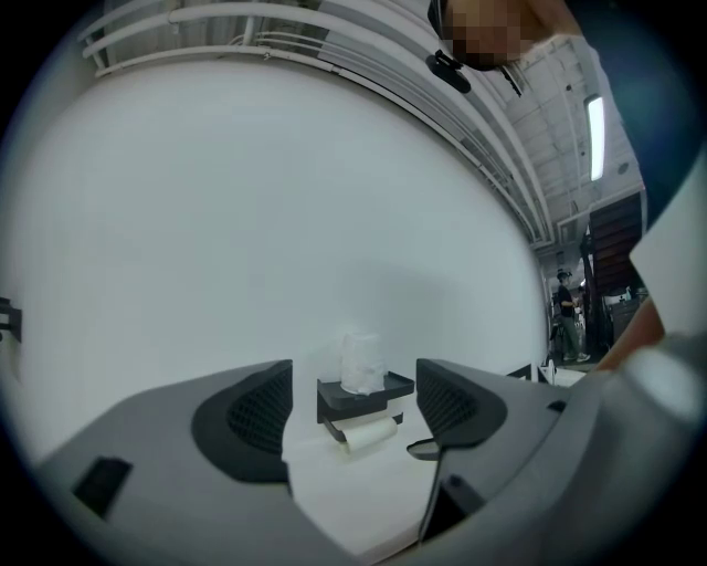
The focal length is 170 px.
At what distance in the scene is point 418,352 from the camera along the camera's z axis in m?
0.407

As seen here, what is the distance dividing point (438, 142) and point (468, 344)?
1.325m

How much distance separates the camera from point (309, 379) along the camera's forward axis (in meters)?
0.280

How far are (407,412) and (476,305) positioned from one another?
510 millimetres

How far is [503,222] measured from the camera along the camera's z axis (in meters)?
1.189

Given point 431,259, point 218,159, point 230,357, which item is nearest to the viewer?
point 230,357

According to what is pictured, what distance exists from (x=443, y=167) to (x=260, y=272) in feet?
3.582

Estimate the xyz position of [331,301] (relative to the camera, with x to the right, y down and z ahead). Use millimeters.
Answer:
(-43, 41, 333)

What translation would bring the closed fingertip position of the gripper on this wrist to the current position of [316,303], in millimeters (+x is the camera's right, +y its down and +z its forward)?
(-79, -9, 209)

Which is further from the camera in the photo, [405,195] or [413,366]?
[405,195]

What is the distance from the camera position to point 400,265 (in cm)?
44.0

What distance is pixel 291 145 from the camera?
37.4 centimetres

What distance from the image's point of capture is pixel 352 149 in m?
0.476

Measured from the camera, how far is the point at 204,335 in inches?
8.59

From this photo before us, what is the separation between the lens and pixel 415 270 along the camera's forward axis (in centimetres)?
46.5

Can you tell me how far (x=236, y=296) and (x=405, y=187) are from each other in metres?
0.619

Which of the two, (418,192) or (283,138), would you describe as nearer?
(283,138)

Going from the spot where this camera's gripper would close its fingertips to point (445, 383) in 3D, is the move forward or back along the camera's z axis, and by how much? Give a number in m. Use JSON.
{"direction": "back", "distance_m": 0.050}

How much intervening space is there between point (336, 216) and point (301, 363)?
0.329 meters

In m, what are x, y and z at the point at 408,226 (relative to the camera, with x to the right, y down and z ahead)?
(0.174, -0.173, 0.495)

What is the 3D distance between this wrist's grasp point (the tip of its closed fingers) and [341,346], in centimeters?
22.8

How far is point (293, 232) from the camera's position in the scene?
32.8 cm

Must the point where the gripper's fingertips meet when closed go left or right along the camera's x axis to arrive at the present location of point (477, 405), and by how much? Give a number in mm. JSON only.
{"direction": "right", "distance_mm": 34}

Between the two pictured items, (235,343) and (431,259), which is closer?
(235,343)

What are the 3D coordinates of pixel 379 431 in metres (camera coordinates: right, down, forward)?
(0.045, 0.259, 0.225)

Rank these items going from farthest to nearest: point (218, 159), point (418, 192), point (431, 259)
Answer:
point (418, 192), point (431, 259), point (218, 159)

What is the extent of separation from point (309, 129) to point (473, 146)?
142.7 centimetres
